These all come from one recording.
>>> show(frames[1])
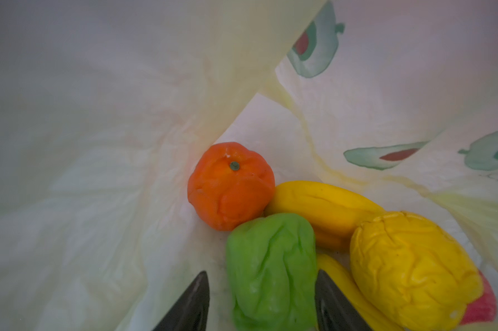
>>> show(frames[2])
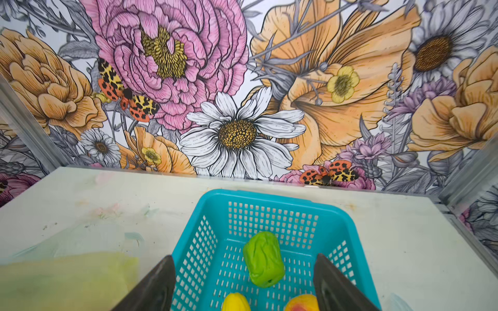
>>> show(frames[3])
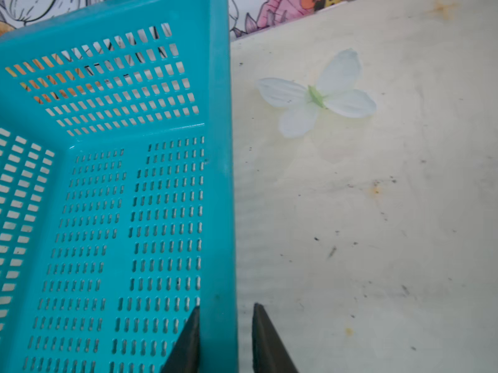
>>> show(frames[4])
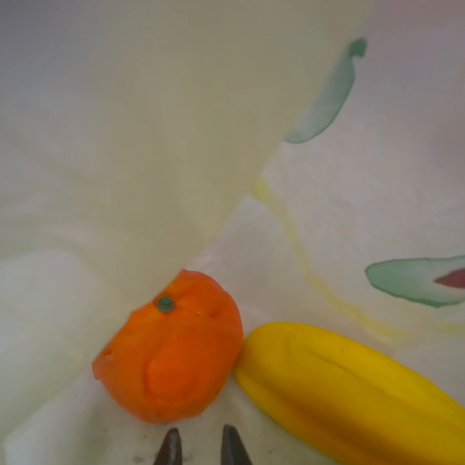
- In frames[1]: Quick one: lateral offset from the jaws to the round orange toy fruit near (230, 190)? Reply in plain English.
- 0.022 m left to line up with the round orange toy fruit near (230, 190).
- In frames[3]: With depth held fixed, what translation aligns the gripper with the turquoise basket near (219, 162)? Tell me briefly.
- 0.002 m left and 0.060 m up in the gripper's frame.
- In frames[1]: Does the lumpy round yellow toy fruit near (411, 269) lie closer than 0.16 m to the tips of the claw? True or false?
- True.
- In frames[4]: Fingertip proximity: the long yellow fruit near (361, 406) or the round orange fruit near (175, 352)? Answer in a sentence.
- The closer one is the round orange fruit.
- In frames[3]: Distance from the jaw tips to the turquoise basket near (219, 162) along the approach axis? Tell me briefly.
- Around 0.025 m to go.
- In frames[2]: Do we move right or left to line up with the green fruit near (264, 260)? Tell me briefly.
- Should be right.
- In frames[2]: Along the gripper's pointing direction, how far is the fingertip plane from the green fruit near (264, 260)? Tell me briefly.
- Something like 0.125 m.
